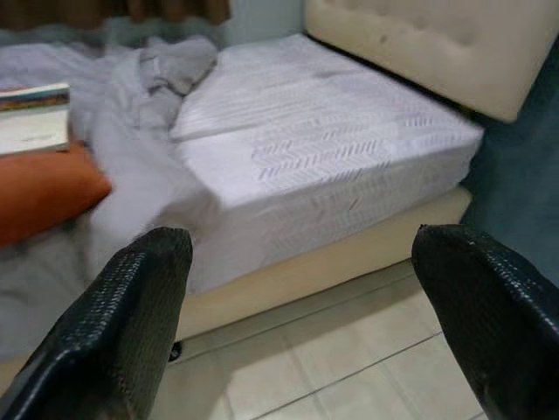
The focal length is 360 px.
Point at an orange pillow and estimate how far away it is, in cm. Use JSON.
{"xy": [47, 187], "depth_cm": 48.3}
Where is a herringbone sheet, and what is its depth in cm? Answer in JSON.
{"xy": [311, 146], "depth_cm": 81.0}
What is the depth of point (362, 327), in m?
0.971
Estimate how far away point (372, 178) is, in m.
0.787
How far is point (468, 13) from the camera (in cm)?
84.3
